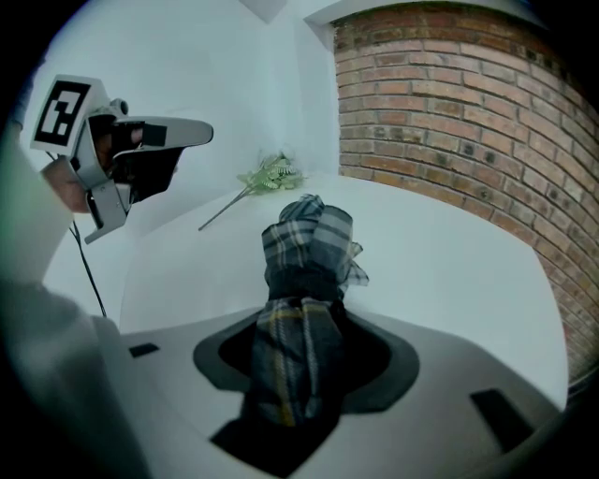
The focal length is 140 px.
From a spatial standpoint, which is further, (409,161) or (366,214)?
(409,161)

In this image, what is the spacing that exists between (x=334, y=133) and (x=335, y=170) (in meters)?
0.17

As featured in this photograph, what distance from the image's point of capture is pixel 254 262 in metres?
0.16

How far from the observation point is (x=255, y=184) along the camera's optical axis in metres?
0.31

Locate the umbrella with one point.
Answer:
(304,252)

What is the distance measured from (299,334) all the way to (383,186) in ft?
1.28

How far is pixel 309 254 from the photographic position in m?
0.11

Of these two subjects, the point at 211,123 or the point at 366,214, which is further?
the point at 211,123

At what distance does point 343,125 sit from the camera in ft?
1.64

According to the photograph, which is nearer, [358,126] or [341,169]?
[358,126]

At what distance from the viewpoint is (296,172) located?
33.5 cm

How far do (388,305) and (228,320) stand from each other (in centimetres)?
15.3

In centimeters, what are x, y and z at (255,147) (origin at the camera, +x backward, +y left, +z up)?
(-48.1, 18.1, 35.8)

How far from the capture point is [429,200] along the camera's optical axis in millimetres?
259

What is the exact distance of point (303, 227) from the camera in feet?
0.38

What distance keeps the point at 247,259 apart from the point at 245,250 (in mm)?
20

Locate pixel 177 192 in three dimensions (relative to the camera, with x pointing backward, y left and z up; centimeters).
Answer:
(-35.5, 40.2, 15.0)

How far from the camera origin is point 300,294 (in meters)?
0.10
